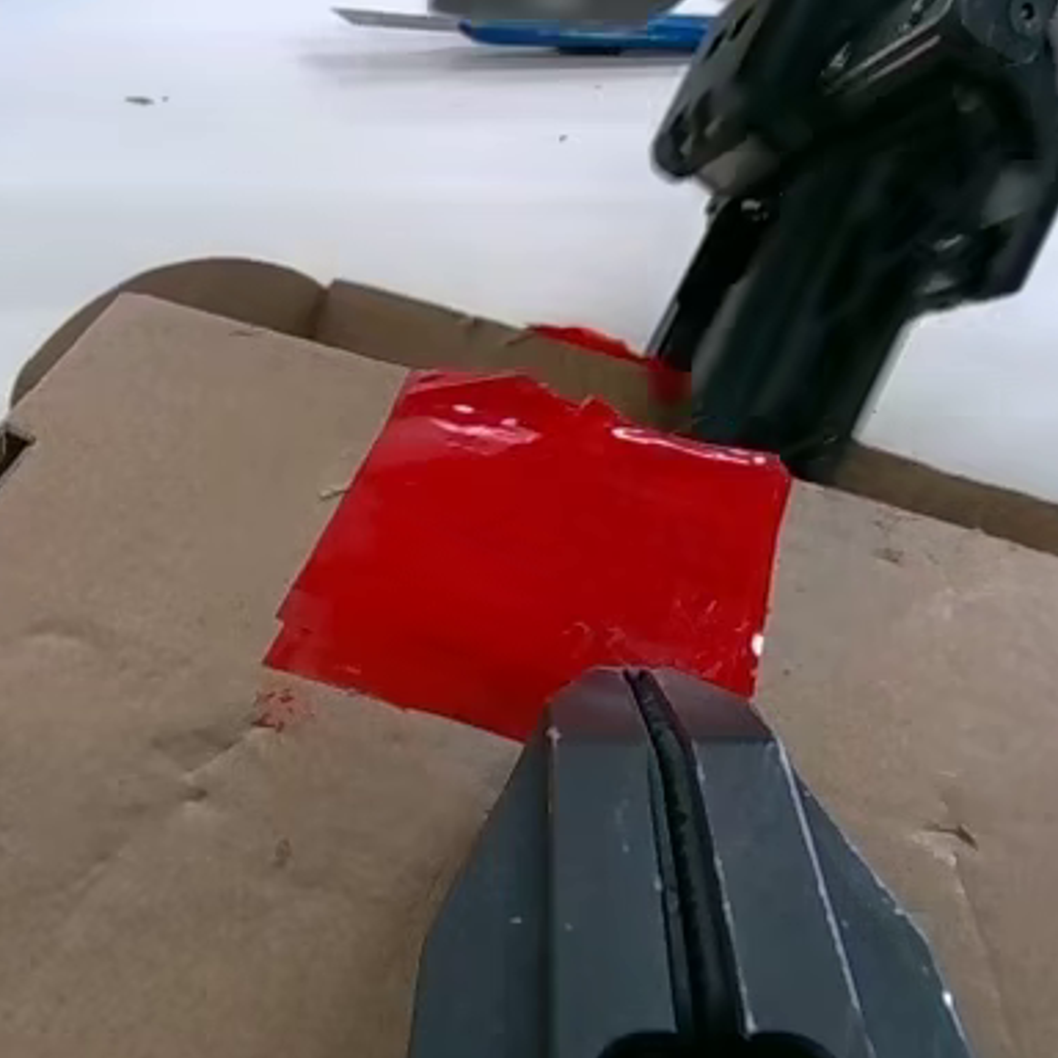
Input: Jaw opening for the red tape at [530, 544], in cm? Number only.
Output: 5
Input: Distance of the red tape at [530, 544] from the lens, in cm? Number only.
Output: 12
